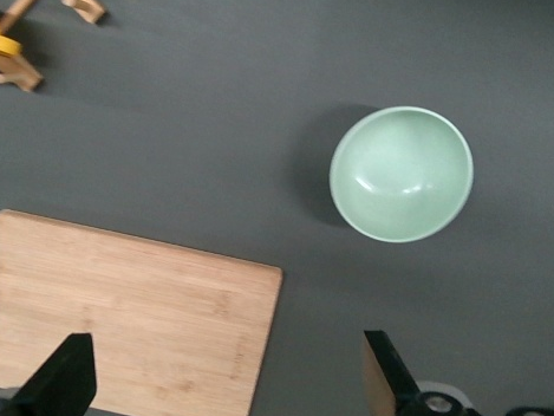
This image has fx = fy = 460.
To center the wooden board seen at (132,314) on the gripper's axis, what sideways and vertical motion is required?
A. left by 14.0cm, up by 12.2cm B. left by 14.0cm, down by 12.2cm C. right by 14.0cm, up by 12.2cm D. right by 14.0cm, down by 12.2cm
B
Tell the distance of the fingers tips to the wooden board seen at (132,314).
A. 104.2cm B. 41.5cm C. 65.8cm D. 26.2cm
B
